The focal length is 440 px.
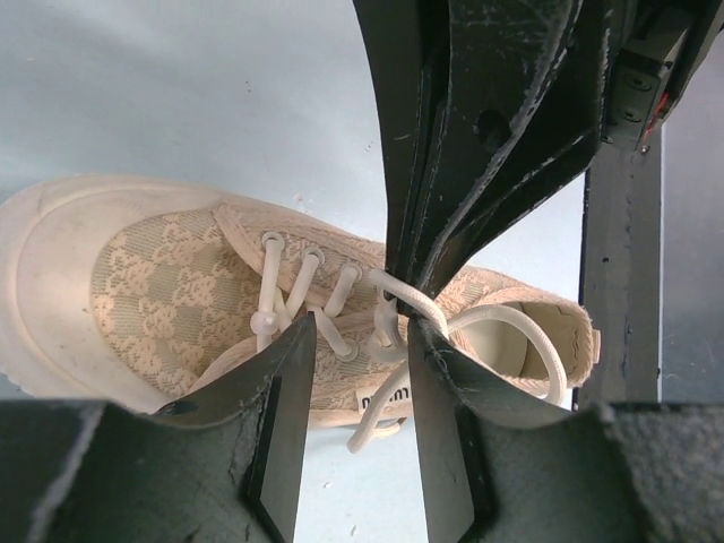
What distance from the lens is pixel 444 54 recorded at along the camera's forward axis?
9.1 centimetres

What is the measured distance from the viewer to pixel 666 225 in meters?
0.444

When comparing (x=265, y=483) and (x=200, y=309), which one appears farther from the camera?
(x=200, y=309)

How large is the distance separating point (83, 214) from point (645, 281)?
1.456 feet

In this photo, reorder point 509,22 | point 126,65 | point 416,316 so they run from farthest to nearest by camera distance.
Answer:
point 126,65, point 416,316, point 509,22

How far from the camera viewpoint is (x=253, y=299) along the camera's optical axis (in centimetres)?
17.2

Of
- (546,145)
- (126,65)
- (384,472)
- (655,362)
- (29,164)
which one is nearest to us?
(546,145)

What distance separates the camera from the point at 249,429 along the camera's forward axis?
6.7 centimetres

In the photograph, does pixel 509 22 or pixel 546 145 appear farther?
pixel 546 145

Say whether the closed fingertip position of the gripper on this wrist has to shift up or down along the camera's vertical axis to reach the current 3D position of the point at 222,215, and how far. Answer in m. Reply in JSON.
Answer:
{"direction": "up", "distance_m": 0.039}

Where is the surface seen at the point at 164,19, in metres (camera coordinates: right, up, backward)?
(-0.091, 0.115, -0.198)

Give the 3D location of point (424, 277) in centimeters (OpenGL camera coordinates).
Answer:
(1.8, -0.1, -13.4)

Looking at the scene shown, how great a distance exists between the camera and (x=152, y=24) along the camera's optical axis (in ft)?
0.640

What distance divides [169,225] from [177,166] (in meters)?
0.062

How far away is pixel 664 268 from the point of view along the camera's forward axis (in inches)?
17.01

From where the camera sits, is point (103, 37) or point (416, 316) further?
point (103, 37)

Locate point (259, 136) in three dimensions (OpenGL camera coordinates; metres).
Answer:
(-0.053, 0.069, -0.218)

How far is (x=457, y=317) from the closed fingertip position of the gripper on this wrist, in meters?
0.049

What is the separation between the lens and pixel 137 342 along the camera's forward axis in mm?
137

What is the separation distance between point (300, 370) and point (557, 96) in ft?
0.311

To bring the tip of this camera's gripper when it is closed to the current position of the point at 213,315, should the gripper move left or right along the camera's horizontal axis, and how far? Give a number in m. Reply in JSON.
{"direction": "left", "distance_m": 0.055}

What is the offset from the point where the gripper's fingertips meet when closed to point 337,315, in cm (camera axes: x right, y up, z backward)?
(-0.9, 0.3, -1.5)

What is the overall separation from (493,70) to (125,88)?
0.171 m

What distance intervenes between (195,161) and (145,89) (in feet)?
0.117

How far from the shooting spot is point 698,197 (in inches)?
19.43

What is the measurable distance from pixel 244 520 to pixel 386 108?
0.092 meters

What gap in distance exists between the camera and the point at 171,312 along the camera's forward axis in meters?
0.154
